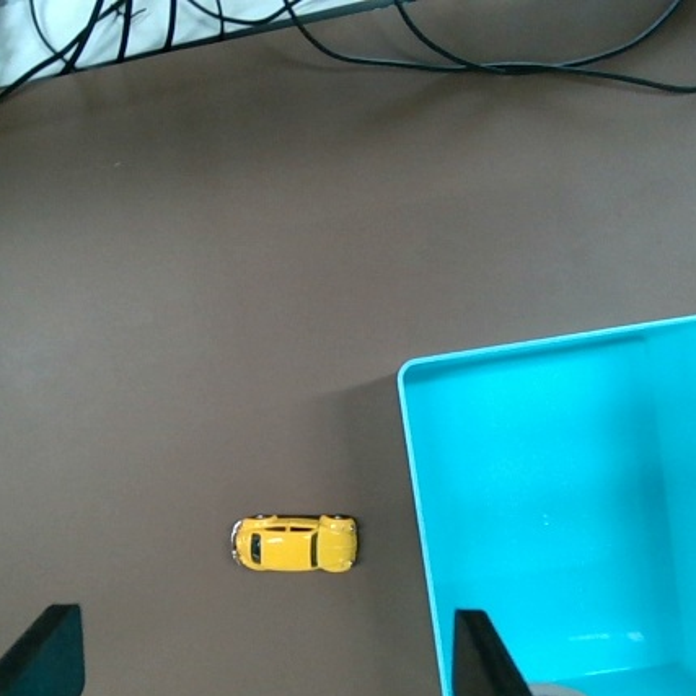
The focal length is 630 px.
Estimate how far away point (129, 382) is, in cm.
56.9
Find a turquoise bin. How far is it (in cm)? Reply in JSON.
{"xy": [577, 463], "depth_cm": 55.5}
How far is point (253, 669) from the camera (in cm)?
57.4
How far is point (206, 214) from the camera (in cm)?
56.2
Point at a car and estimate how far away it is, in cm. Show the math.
Location: (273, 541)
Endpoints: (232, 543), (356, 543)
Apparent span = 356 − 232 = 124 px
Physical span ≈ 10.8 cm
Depth = focal length × physical span / apparent span = 630 × 10.8 / 124 = 54.9 cm
